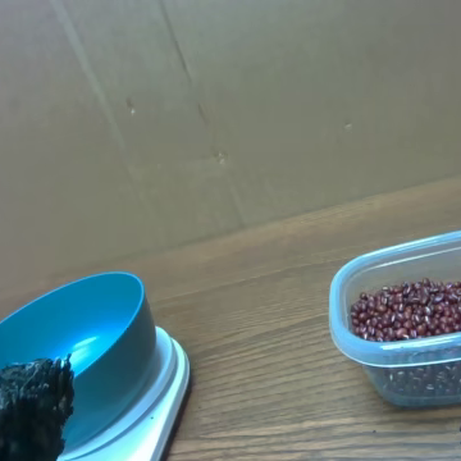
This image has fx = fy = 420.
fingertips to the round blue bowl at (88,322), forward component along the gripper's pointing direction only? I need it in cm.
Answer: 25.7 cm
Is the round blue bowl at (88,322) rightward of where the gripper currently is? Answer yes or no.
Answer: No
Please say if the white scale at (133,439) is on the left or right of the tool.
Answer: Left
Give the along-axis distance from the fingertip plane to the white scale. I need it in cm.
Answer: 14.5 cm
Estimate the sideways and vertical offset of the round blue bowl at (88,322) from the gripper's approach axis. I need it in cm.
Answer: Left 18.6 cm, down 18.0 cm
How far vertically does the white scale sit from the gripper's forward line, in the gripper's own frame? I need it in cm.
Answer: Down 20.3 cm
